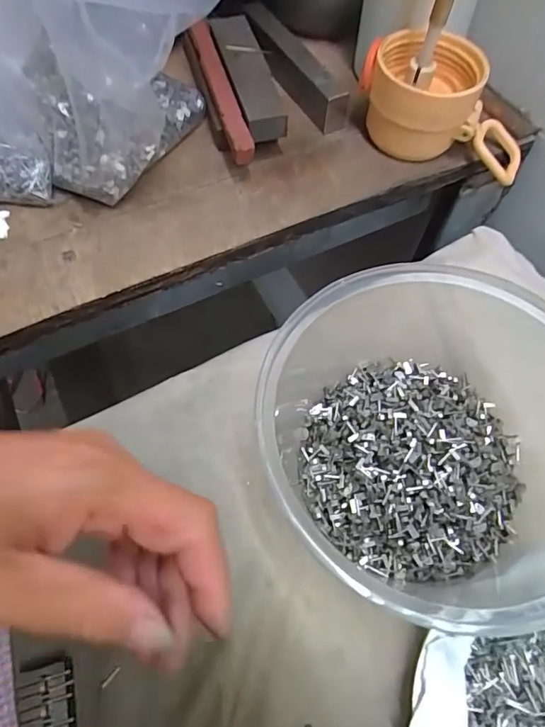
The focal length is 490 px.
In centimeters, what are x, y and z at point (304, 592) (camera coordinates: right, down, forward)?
(1.4, 10.0, 21.3)

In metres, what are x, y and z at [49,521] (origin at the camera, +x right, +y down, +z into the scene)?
(-0.064, 0.045, 0.139)

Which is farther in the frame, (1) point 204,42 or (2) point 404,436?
(1) point 204,42

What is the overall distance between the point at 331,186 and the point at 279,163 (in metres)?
0.039

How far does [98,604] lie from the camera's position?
151 mm

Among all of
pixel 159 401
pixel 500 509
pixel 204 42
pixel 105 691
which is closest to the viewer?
pixel 105 691

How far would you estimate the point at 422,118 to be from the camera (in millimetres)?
275

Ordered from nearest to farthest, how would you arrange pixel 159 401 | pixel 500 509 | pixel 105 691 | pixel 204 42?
pixel 105 691, pixel 500 509, pixel 159 401, pixel 204 42

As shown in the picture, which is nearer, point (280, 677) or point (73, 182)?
point (280, 677)

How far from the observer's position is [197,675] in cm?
19.5

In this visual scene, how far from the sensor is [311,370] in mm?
249

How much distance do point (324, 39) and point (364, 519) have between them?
0.354 metres

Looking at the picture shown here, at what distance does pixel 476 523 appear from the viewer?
21.4 cm

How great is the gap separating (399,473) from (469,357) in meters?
0.070

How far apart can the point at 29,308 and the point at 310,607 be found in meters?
0.200

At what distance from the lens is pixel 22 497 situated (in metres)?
0.135

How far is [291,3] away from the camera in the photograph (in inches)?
13.61

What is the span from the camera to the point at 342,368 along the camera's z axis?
25.0cm

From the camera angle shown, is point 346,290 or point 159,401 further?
point 159,401

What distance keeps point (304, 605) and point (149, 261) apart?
18.7 centimetres

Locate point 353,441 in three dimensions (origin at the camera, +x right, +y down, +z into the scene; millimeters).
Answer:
(39, 37, 232)

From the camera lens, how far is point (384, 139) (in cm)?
29.8

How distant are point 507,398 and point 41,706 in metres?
0.238
